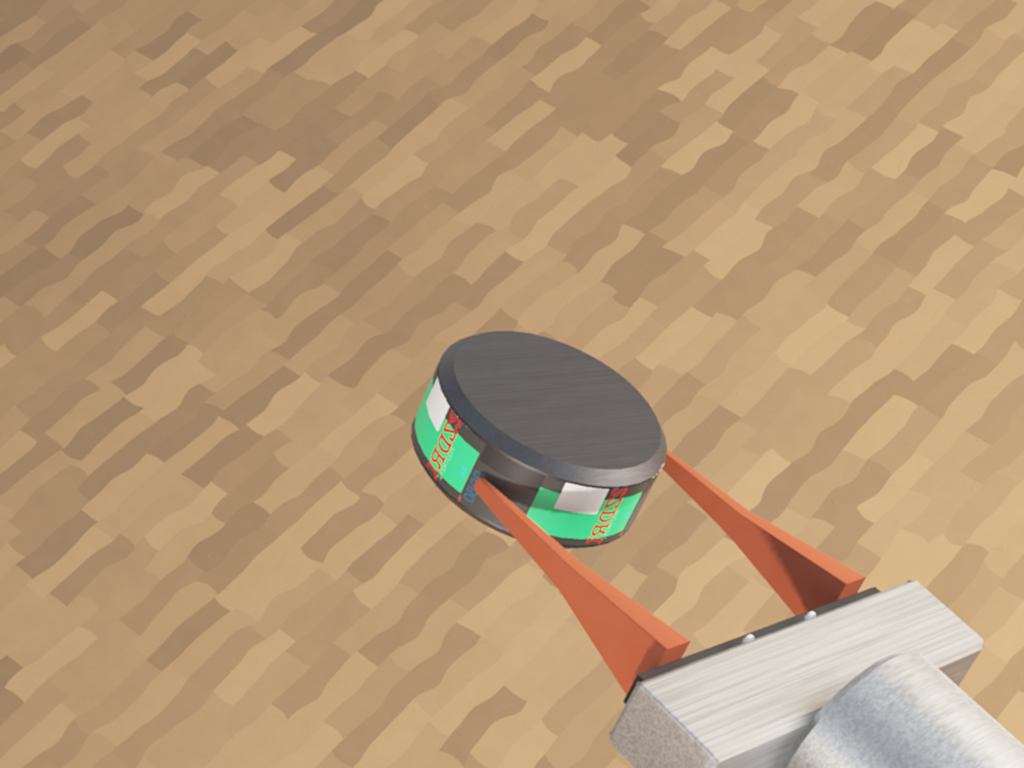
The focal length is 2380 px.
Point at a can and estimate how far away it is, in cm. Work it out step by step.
Pixel: (539, 436)
Opposite edges: (428, 385), (647, 495)
Span in the image = √((647 − 428)² + (495 − 385)²) = 245 px
Real span ≈ 8.3 cm
Depth = focal length × real span / span in the image = 2380 × 8.3 / 245 = 80.6 cm
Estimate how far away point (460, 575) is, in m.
2.325
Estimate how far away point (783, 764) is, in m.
0.739
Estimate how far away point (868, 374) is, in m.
2.433
